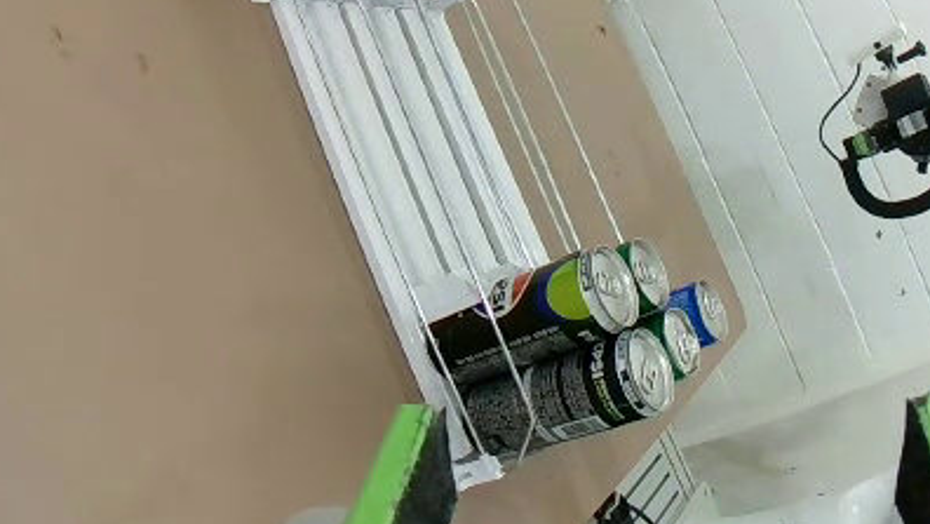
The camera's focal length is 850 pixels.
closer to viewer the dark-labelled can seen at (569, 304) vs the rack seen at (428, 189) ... the dark-labelled can
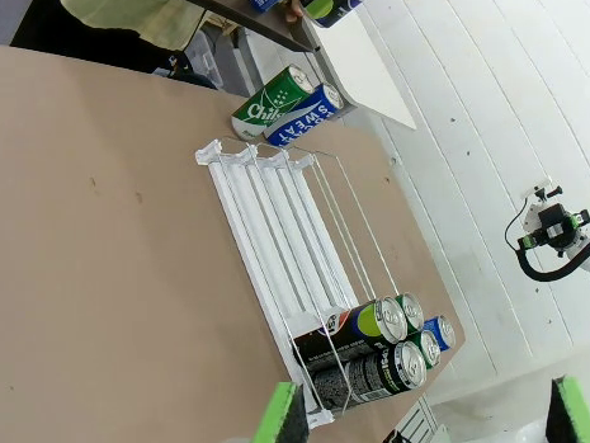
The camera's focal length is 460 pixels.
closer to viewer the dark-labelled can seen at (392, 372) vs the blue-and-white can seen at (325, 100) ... the dark-labelled can
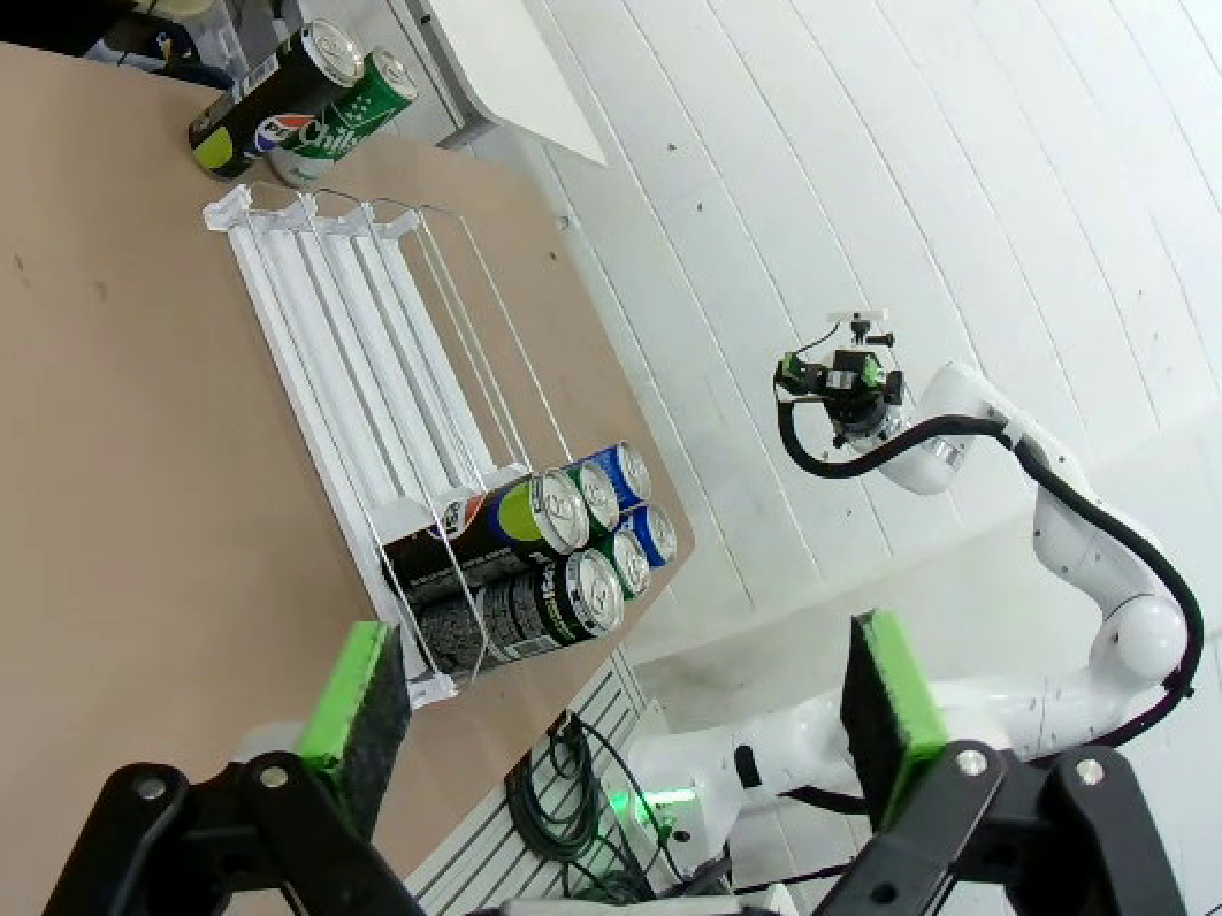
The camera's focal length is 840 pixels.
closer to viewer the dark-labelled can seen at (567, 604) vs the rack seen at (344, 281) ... the dark-labelled can
